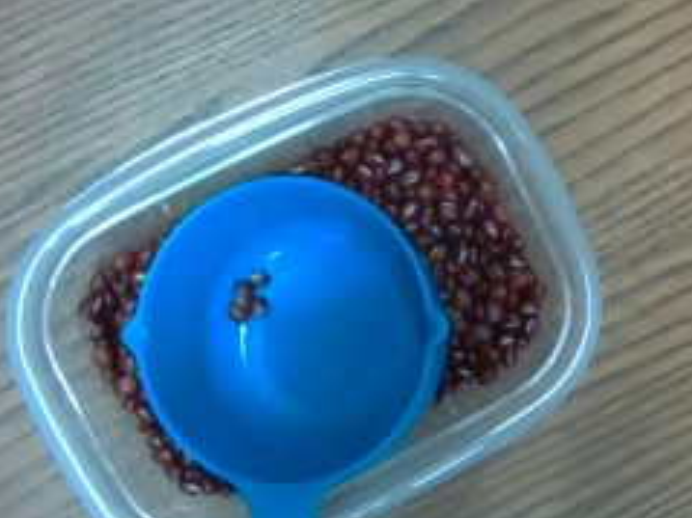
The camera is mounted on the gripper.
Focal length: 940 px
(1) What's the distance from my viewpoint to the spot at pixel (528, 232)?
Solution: About 288 millimetres.
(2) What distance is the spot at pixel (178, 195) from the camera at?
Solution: About 277 millimetres.
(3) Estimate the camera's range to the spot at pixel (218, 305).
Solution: About 291 millimetres.
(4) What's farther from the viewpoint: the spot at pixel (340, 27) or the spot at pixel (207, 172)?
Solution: The spot at pixel (340, 27).
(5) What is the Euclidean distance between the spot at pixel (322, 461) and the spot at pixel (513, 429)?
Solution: About 55 millimetres.
